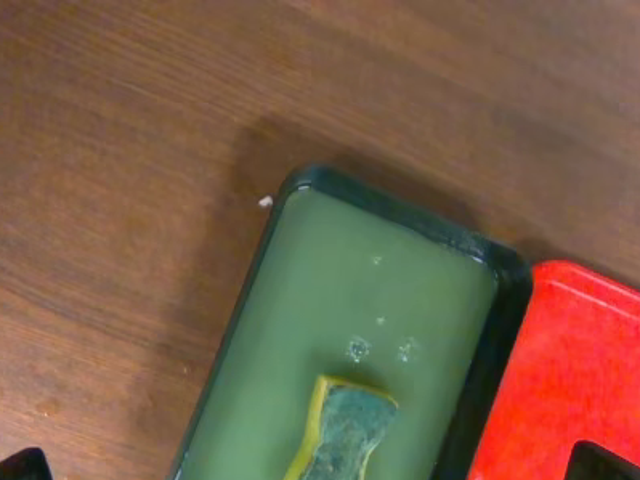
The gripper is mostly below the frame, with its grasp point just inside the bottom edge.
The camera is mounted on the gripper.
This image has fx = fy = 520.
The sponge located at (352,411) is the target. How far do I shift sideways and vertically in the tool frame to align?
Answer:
2.6 centimetres right, 15.2 centimetres down
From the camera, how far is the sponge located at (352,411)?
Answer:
34.5 centimetres
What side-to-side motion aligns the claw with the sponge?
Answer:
2.6 centimetres right
